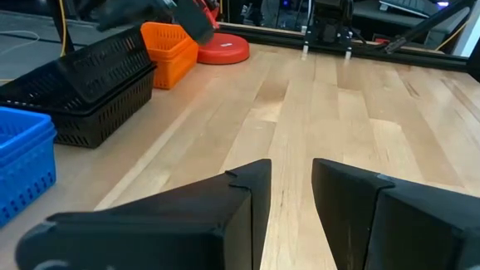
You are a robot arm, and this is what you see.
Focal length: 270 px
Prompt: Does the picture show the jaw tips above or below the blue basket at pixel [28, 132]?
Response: The jaw tips appear below the blue basket at pixel [28, 132] in the picture.

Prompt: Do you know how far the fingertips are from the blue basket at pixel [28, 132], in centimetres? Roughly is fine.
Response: Around 24cm, I'd say.

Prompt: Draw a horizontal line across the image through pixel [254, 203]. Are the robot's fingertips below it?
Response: No.

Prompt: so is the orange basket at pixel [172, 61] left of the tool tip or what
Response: Yes

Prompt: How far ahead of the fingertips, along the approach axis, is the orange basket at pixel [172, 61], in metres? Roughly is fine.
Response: About 0.35m, forward only.

